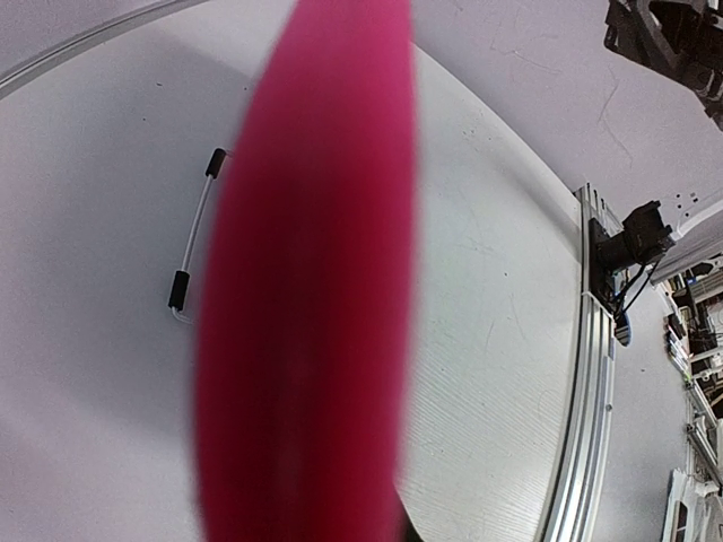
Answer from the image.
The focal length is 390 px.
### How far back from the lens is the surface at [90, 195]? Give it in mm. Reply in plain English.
I'd say 257mm.

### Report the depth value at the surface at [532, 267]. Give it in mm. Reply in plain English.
Close to 497mm.

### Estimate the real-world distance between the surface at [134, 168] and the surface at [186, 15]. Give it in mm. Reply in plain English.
Roughly 268mm.

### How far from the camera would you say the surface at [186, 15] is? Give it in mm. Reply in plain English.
396mm or so.

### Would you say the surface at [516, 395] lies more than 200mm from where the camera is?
yes

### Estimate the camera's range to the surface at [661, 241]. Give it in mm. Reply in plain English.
463mm or so.

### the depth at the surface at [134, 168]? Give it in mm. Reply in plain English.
It's roughly 285mm from the lens.

